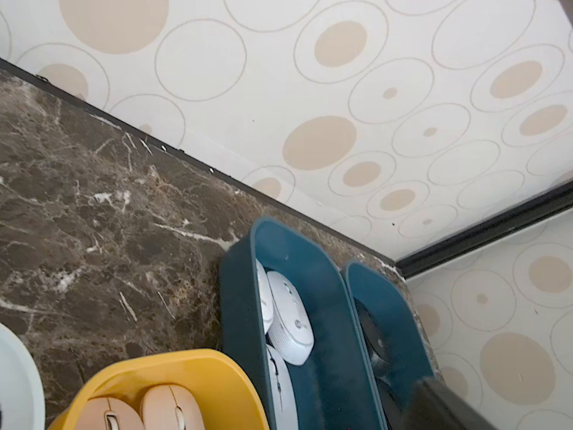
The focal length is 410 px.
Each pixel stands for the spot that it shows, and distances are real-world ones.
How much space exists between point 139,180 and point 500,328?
0.705m

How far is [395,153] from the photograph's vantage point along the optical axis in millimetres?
659

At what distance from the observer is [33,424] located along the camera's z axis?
7.68 inches

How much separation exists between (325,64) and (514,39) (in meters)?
0.218

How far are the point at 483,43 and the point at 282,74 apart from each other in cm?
23.4

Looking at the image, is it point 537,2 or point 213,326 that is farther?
point 537,2

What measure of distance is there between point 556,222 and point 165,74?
72.7cm

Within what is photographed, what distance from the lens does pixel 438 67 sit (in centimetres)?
53.6

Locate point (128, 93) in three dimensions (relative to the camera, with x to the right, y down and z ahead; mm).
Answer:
(-184, -132, 443)

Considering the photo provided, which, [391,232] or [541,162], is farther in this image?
[391,232]

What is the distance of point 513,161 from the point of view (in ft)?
2.410

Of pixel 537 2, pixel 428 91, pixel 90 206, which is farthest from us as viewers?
pixel 428 91

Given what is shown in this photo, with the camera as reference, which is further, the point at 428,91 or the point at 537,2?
the point at 428,91

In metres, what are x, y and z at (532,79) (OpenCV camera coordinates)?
(0.304, -0.166, 0.590)

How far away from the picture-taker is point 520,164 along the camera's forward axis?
29.41 inches

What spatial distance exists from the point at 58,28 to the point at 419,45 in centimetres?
40.0

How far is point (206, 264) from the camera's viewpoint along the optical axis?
444mm

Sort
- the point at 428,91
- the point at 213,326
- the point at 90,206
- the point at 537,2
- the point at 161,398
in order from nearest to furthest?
the point at 161,398 → the point at 90,206 → the point at 213,326 → the point at 537,2 → the point at 428,91

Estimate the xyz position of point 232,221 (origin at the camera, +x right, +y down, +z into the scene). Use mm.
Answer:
(-72, 7, 519)

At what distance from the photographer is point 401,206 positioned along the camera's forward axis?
0.783m

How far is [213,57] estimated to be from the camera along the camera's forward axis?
0.440 meters

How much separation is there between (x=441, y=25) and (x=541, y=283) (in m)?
0.520

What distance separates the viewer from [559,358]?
0.787 meters
